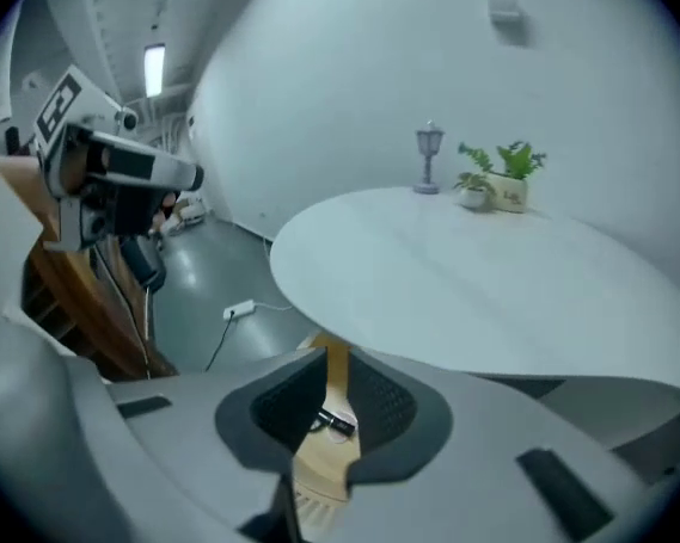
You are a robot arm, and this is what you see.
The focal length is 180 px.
- distance camera to the makeup at <335, 424>: 26 cm
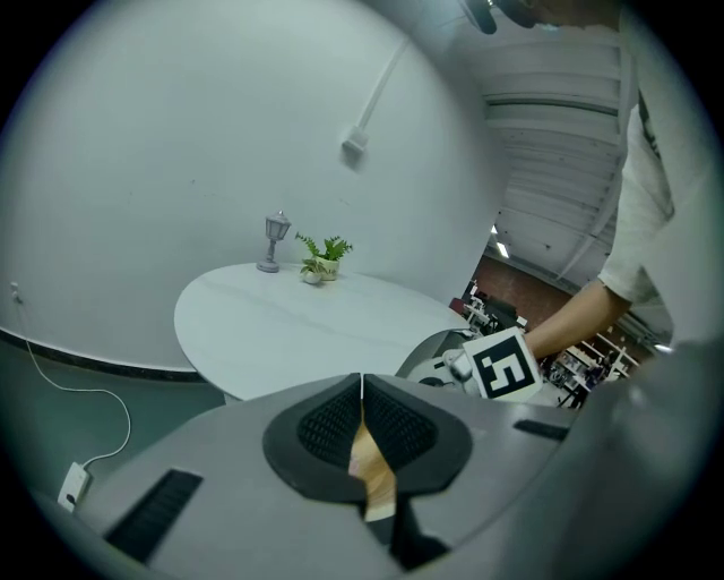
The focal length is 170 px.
- distance camera to point <381, 324>: 48 cm
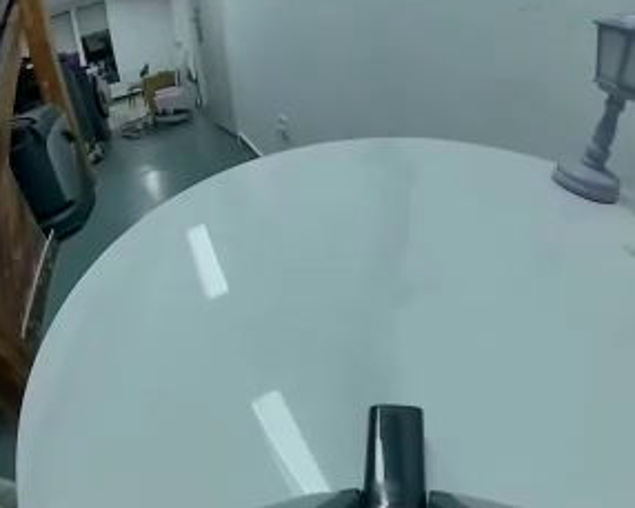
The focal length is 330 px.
- distance camera to the lipstick at <396, 449>: 10 cm
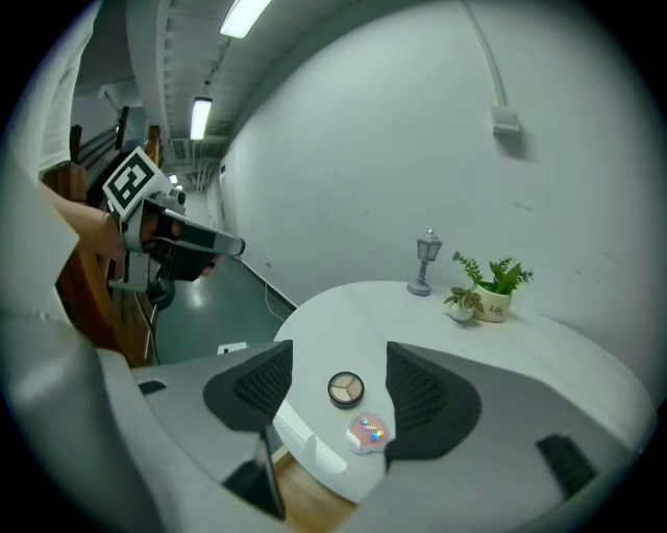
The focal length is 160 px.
- distance camera to the round compact at <346, 389>: 18 cm
